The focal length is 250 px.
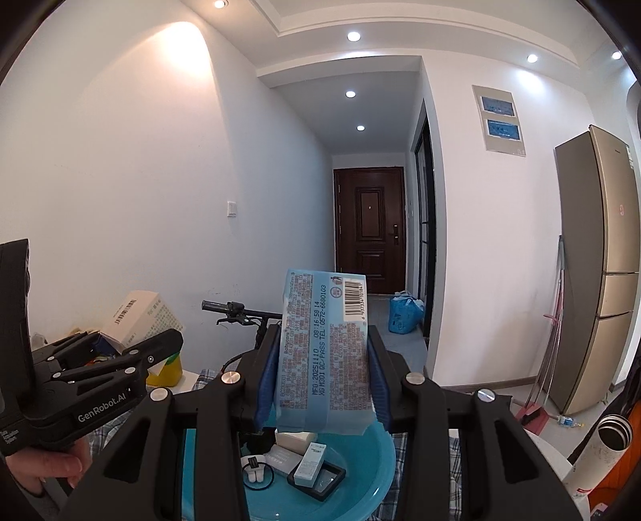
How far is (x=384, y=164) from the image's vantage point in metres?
3.806

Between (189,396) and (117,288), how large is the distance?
0.908 meters

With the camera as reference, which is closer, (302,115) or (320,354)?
(320,354)

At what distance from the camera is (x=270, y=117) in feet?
5.755

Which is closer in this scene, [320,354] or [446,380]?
[320,354]

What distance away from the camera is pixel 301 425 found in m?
0.090

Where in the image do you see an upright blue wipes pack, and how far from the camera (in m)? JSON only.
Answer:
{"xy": [325, 341], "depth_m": 0.105}

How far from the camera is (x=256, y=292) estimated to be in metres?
1.715

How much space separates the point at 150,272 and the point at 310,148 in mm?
2553

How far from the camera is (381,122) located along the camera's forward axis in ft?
8.294

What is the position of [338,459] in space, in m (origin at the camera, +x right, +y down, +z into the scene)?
(0.032, 0.326, 0.326)

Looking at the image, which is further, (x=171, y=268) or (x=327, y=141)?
(x=327, y=141)

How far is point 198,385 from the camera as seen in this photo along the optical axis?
519 mm

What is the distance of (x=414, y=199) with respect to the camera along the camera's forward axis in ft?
10.103

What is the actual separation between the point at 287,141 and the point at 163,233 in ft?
5.411

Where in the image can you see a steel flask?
(613, 437)

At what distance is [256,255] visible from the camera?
1.705 meters

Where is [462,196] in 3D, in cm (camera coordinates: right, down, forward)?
(85.5, -42.5, 124.7)

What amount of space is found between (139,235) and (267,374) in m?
0.981
